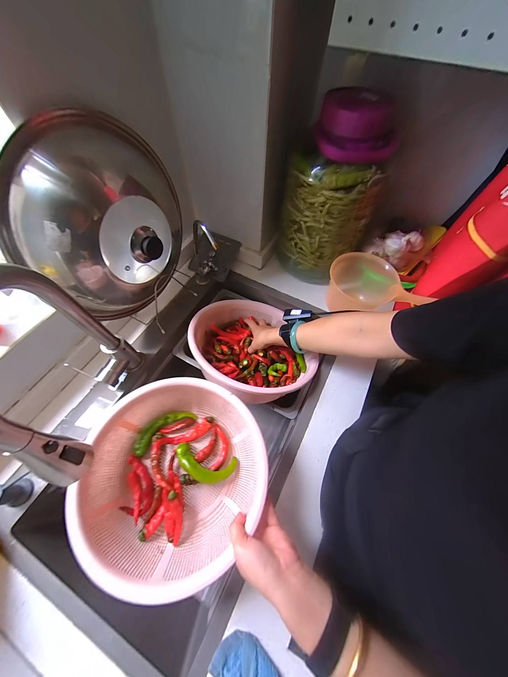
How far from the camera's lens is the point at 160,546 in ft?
1.197

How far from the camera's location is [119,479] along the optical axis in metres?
0.401

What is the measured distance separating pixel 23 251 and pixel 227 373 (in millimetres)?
403

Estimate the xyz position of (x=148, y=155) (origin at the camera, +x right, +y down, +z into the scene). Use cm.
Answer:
(-20.2, -34.8, 44.2)

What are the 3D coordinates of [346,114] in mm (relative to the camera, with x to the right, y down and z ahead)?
(149, -360, 373)

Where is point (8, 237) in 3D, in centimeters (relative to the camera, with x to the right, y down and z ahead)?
(-35.0, -14.3, 33.0)

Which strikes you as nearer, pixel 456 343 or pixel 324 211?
pixel 456 343

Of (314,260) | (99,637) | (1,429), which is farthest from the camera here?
(314,260)

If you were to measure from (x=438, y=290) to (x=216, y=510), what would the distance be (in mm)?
617

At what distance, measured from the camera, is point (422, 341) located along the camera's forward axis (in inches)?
12.25

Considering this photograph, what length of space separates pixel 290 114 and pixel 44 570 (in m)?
0.940

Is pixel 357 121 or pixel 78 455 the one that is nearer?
pixel 78 455

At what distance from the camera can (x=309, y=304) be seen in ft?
2.110

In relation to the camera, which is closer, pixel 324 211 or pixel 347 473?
pixel 347 473

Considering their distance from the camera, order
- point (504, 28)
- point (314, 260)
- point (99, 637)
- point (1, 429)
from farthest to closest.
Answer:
point (314, 260)
point (99, 637)
point (504, 28)
point (1, 429)

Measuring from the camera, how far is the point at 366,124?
1.294ft

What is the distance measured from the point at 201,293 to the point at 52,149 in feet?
1.214

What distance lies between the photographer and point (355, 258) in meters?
0.587

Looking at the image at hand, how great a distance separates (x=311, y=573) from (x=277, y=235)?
683mm

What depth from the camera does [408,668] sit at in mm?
224

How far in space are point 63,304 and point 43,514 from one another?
437 millimetres

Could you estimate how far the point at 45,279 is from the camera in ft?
0.983

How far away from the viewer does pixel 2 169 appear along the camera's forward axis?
30.6 cm
